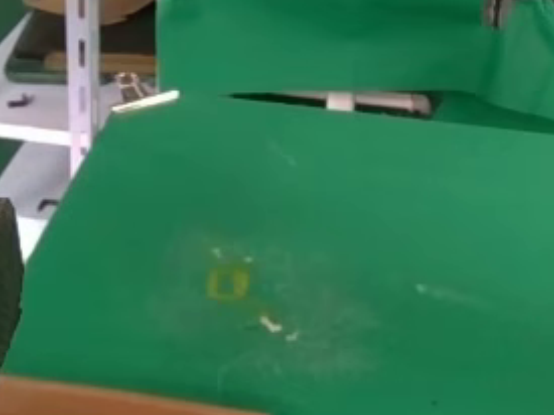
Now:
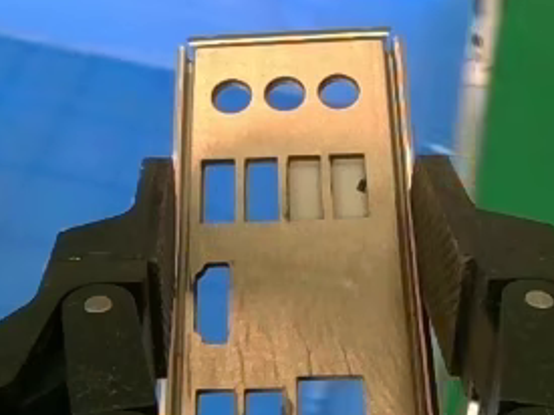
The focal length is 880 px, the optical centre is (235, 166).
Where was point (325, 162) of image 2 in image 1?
out of view
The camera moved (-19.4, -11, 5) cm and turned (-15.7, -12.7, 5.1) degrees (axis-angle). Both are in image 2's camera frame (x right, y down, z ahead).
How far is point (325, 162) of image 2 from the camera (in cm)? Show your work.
In image 1: out of view, so can't triangulate
Estimated depth ≈ 17.0 cm
